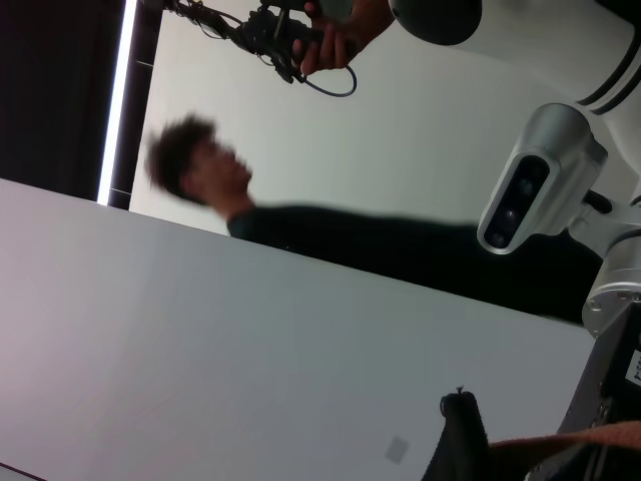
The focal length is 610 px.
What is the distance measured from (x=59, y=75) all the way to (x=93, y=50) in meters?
0.269

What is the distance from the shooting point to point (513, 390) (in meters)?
0.711

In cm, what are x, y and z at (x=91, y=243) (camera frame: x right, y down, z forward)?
(-30.1, -0.1, 83.1)

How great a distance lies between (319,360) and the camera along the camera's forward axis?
2.486ft

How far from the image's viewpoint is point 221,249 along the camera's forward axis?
31.33 inches

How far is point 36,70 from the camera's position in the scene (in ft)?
9.569

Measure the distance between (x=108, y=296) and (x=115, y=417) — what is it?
15.9 cm

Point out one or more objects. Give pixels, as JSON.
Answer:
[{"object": "person", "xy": [201, 170]}]

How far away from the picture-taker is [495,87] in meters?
2.031

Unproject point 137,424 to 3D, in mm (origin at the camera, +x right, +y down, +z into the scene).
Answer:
(-228, 235, 798)

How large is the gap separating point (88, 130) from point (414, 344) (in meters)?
2.670

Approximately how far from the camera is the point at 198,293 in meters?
0.796

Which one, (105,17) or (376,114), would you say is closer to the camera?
(376,114)

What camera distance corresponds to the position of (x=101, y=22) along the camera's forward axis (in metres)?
3.236

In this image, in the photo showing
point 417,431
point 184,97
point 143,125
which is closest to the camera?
point 417,431

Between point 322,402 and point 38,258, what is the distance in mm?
435

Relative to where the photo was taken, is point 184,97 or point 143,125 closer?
point 184,97

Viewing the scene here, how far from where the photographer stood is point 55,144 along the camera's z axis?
10.019ft
